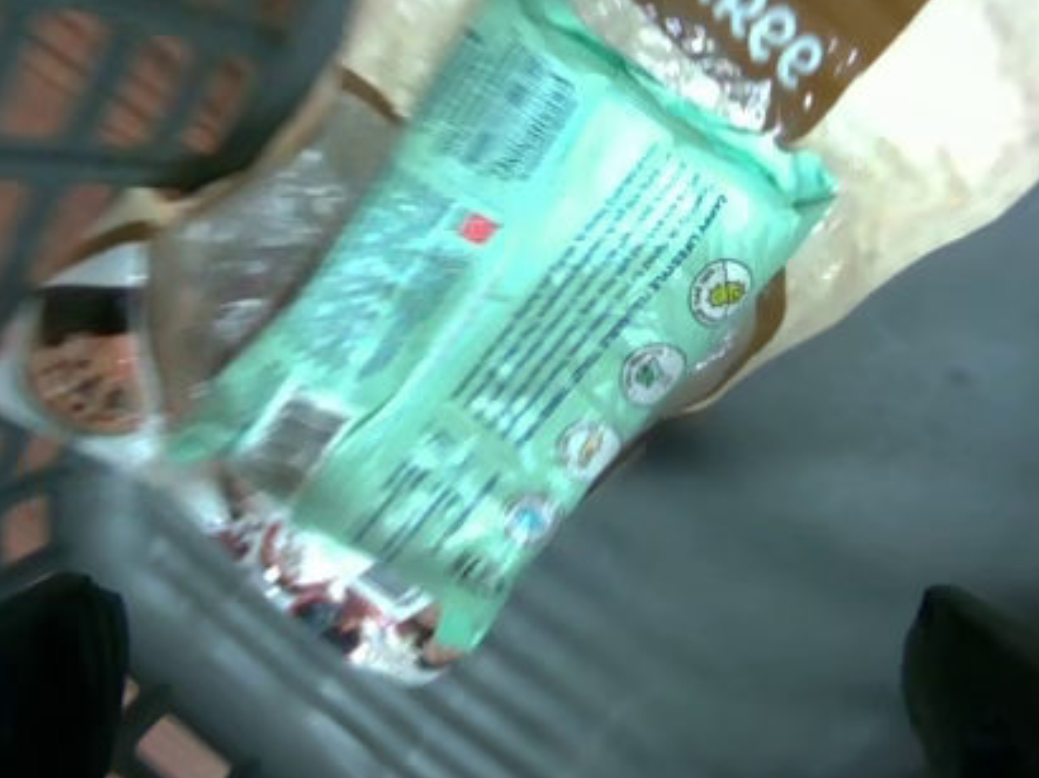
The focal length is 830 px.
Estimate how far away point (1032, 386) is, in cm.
17.9
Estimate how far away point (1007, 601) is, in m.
0.190
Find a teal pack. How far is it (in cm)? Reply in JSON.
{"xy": [581, 219], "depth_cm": 14.4}
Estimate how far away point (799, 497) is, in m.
0.198
